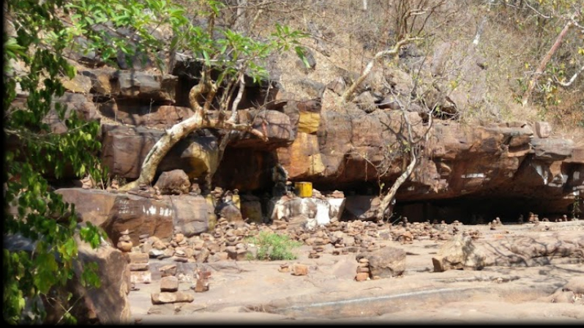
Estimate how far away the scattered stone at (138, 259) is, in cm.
803.9
